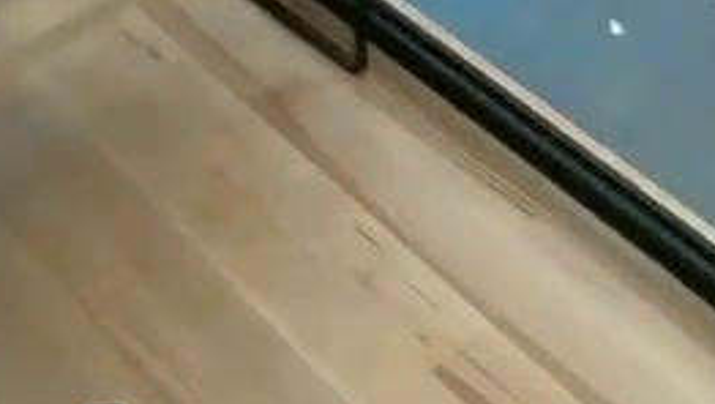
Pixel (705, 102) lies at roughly 176.4 cm from the camera.
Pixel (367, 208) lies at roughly 51.7 cm from the camera.
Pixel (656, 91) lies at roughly 178.2 cm from the camera.
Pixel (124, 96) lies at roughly 57.6 cm from the camera.
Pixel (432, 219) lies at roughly 51.1 cm from the camera.
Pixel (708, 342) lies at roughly 45.7 cm from the camera.
